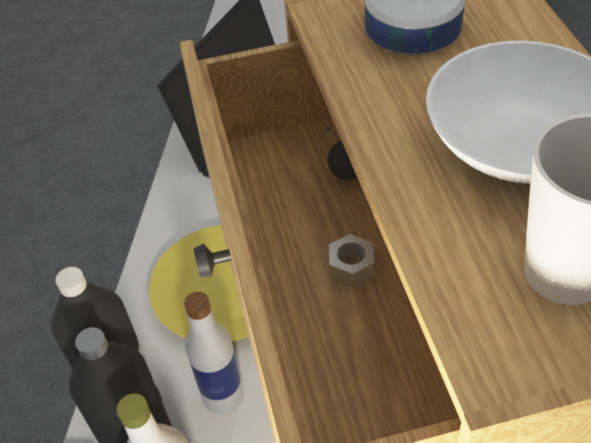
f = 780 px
The distance between the camera and the nut @ column 351, row 249 comes out to 0.69m.
The direct distance between the nut @ column 351, row 249 and the bowl @ column 506, row 102 works out to 0.19m.
Of the bowl @ column 506, row 102 and the bottle @ column 109, row 383, the one with the larger depth is the bottle.
In camera coordinates, the spot at column 114, row 263 has a depth of 2.19m.
